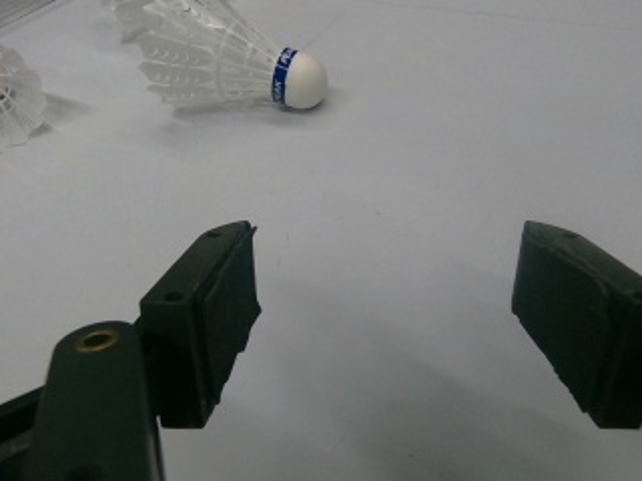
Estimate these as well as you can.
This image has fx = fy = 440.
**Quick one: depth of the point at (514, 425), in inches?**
4.4

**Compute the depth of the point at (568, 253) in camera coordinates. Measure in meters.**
0.079

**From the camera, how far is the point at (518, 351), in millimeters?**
124

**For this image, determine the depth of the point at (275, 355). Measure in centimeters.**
13.6

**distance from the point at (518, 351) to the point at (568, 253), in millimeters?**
55

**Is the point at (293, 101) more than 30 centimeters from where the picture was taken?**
nope

